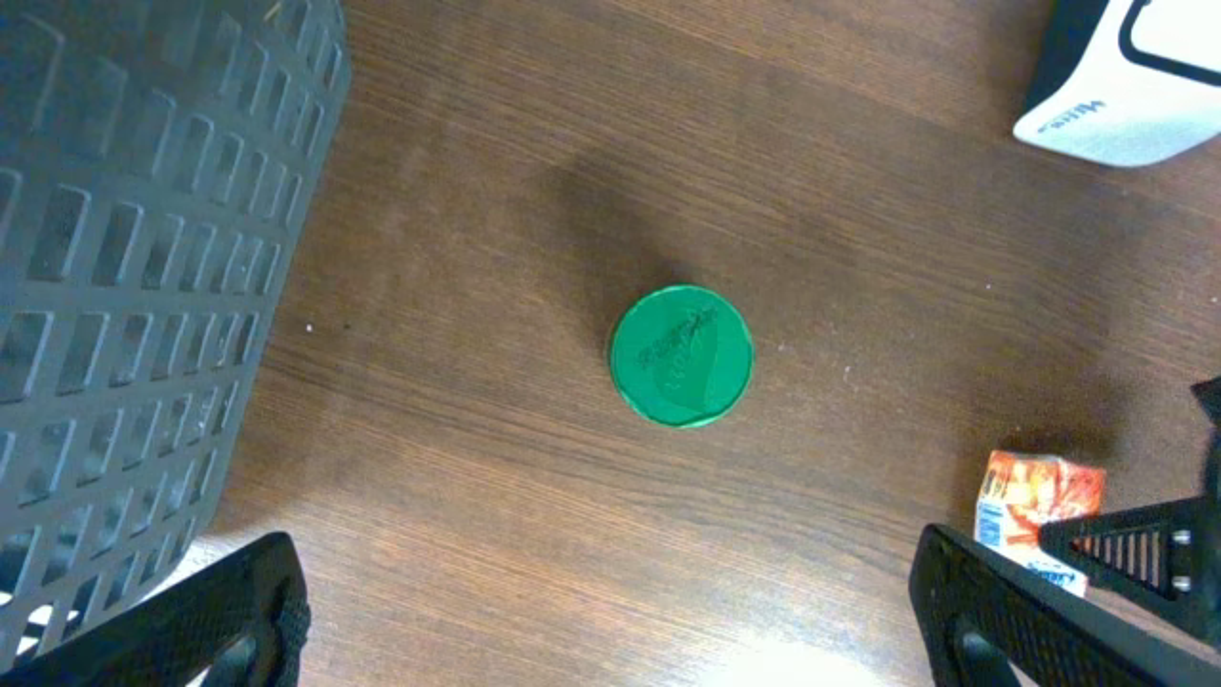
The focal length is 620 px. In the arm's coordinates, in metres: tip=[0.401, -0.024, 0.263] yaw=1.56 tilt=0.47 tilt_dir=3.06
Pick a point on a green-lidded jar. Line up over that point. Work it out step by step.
Green-lidded jar: pixel (680, 342)
Spot straight below the gripper: (593, 408)
Error right in the image ≈ 0.039 m
Error up in the image ≈ 0.038 m
Image right, in the arm's axes = (cos(yaw), sin(yaw)) = (cos(1.56), sin(1.56)) = (0.011, 1.000)
Image up, in the arm's axes = (-sin(yaw), cos(yaw)) = (-1.000, 0.011)
Move = error right × image right + error up × image up = 0.039 × (0.011, 1.000) + 0.038 × (-1.000, 0.011) = (-0.038, 0.039) m
Goal = tip + move = (0.401, -0.024) + (-0.038, 0.039) = (0.363, 0.015) m
Length of the move = √((-0.038)² + 0.039²) = 0.054 m
Already lined up (within 0.02 m)? 0.054 ≥ 0.02, so no
